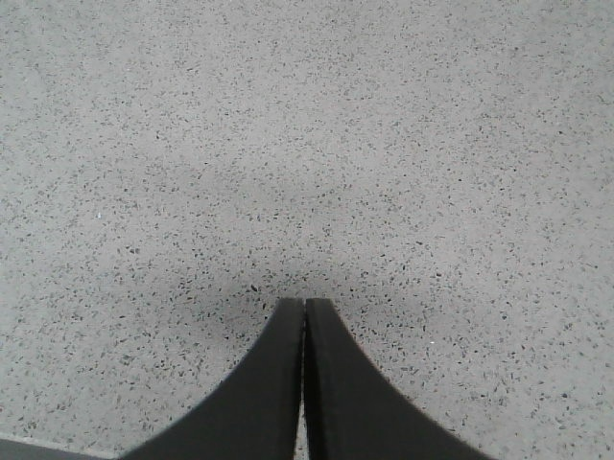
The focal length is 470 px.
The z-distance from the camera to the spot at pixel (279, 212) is 33 centimeters.
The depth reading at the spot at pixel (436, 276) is 30 centimeters.
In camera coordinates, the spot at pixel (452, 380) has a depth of 27 centimeters.
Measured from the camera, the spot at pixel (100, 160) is 35 centimeters away.
